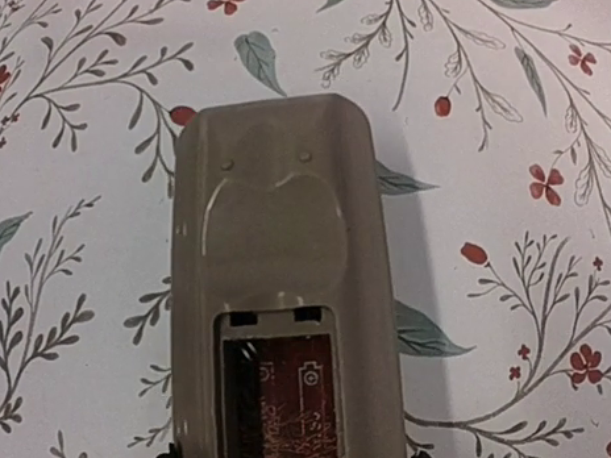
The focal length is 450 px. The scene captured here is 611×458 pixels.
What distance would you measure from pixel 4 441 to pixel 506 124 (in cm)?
19.4

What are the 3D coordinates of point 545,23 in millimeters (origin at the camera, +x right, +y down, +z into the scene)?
(97, -83, 151)

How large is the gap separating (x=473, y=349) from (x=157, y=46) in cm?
14.7

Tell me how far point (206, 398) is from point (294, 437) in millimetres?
19

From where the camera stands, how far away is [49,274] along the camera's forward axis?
12.7cm

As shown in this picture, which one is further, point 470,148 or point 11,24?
point 11,24

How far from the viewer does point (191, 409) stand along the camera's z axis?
0.274ft

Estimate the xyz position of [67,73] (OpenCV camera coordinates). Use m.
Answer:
(-0.092, -0.062, 0.151)

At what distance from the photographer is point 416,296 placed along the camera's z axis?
0.121 m

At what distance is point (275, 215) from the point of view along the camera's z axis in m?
0.091

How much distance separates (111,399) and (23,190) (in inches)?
3.14

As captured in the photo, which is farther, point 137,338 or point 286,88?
point 286,88

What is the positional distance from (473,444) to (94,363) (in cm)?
11.1

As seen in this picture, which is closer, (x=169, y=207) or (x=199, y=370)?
(x=199, y=370)

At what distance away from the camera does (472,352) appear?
0.116m

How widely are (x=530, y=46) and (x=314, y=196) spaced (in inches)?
4.64

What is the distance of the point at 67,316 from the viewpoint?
12.2 centimetres

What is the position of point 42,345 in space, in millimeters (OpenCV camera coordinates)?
(-81, 36, 120)

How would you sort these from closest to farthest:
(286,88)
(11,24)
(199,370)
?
(199,370) < (286,88) < (11,24)

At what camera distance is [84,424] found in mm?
112

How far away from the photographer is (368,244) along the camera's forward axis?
9.1 centimetres

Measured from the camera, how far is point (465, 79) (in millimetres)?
142

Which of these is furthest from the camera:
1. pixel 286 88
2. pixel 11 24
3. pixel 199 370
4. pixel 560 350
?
pixel 11 24
